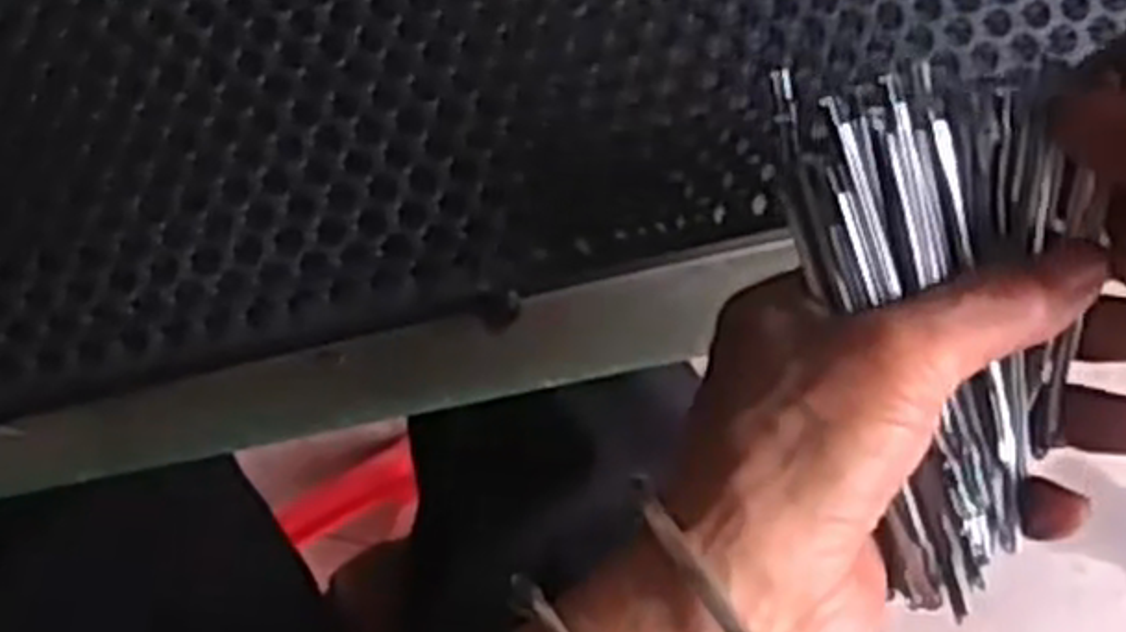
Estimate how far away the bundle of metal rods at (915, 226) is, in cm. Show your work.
Endpoints: (794, 72), (957, 616)
Physical span ~ 13.8 cm
Span in pixels = sqrt((957 - 794)**2 + (616 - 72)**2) = 568 px
Focal length ~ 1300 px
Depth = focal length * physical span / span in pixels = 1300 * 13.8 / 568 = 31.6 cm
